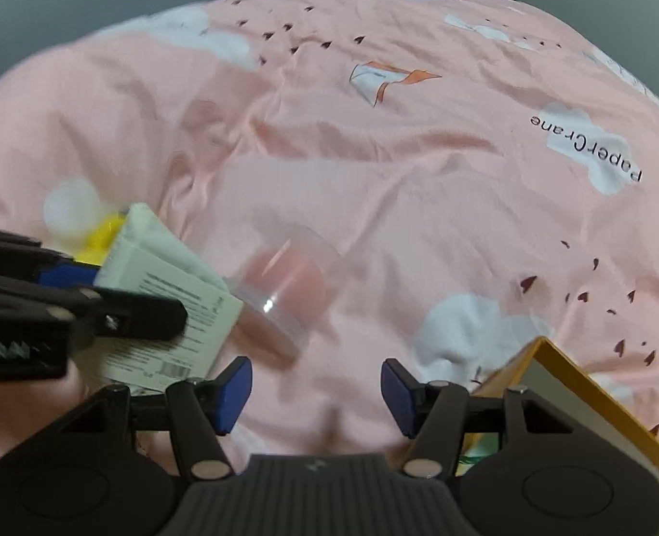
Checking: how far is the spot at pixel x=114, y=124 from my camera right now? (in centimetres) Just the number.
21.7
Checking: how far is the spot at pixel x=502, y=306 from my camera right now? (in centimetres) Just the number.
22.9
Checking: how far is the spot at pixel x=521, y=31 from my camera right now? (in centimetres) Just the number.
56.4
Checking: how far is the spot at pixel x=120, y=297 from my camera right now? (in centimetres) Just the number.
11.2
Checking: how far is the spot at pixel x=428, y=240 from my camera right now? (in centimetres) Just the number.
24.9
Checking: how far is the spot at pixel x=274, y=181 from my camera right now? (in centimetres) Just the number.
27.6
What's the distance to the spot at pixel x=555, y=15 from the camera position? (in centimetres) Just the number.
120.6
